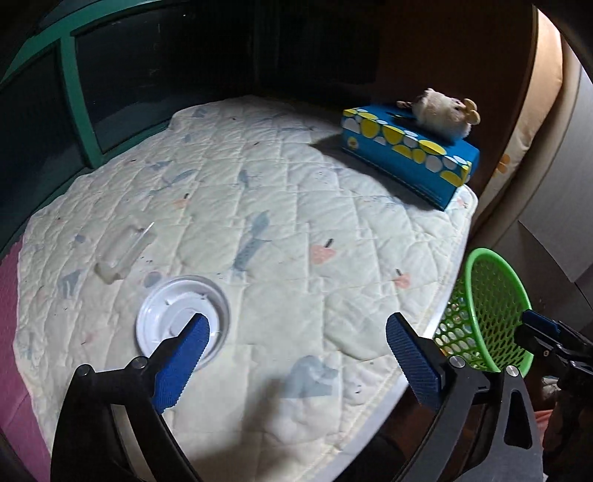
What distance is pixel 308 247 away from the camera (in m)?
0.254

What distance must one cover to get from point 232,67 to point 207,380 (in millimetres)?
824

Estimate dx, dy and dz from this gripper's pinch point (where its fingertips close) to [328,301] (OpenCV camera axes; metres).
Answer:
(0.031, 0.012, 0.083)

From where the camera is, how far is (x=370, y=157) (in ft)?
1.159

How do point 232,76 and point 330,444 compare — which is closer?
point 330,444

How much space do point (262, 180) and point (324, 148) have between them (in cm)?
15.4

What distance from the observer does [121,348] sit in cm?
16.7

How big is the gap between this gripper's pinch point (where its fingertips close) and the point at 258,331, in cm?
8.0

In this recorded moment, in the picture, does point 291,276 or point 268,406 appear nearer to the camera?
point 268,406

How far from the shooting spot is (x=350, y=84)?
0.524 metres

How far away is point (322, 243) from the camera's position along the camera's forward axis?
0.843 feet

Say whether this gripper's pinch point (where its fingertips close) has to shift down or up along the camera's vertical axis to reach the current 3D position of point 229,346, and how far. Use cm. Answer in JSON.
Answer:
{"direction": "down", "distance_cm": 4.8}

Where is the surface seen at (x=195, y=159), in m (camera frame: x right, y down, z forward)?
(-0.188, -0.174, 0.375)

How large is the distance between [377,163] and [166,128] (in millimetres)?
569

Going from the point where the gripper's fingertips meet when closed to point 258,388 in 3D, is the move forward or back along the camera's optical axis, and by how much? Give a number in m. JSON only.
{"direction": "forward", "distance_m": 0.031}

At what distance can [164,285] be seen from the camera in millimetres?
206

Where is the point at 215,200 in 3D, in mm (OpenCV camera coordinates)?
(-113, -73, 301)

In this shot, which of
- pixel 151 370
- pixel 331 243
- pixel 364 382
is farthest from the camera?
pixel 331 243

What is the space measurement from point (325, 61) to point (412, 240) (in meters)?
0.627

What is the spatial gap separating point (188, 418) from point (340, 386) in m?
0.132

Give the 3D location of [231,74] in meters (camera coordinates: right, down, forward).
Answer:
(-0.213, -0.589, 0.564)

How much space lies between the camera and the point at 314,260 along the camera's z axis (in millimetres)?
243

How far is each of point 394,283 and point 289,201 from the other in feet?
0.557

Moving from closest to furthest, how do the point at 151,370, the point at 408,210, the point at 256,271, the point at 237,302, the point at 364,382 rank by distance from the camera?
1. the point at 151,370
2. the point at 364,382
3. the point at 237,302
4. the point at 256,271
5. the point at 408,210

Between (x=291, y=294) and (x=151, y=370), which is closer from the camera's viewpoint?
(x=151, y=370)

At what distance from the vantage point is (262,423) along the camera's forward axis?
5.62 inches

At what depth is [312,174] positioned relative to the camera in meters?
0.341
